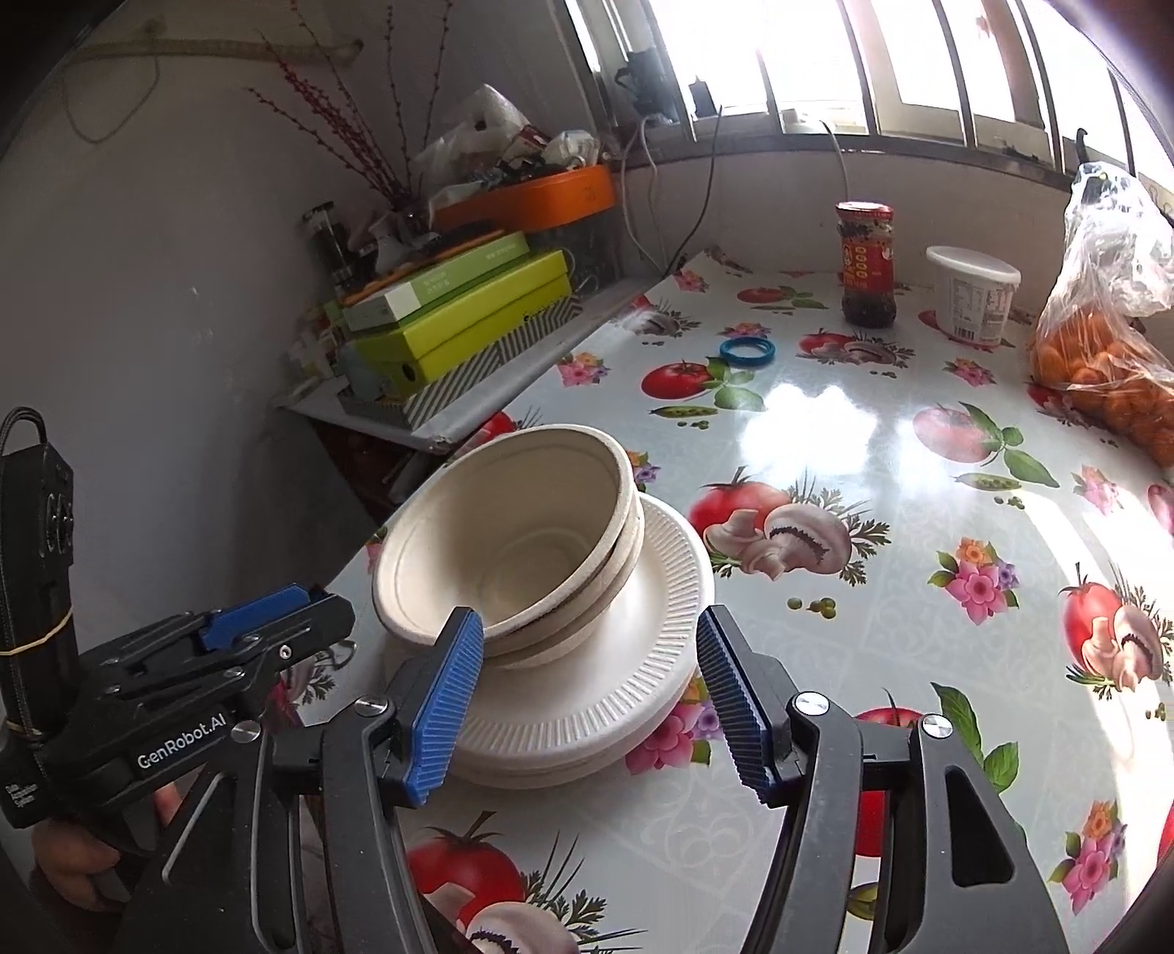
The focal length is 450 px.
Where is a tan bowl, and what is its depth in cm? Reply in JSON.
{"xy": [560, 630], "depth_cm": 15.8}
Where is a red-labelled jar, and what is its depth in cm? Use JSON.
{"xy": [866, 223], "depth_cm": 32.6}
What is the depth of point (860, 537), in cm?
22.1
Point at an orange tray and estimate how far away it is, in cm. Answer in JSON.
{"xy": [569, 197], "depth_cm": 54.6}
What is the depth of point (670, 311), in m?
0.528
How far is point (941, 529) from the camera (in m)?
0.204
